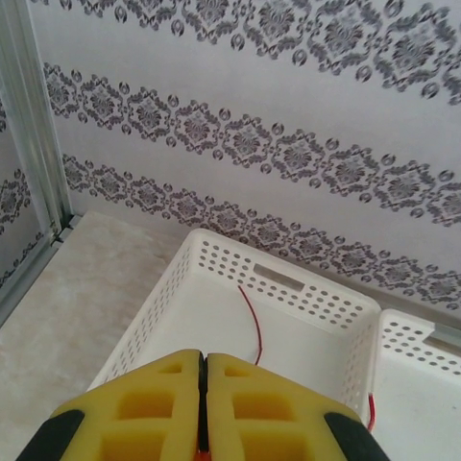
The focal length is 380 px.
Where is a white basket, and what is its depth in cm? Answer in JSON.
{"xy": [319, 326], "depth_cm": 50.9}
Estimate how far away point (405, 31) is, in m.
0.308
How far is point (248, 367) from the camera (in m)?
0.083
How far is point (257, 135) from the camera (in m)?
0.421
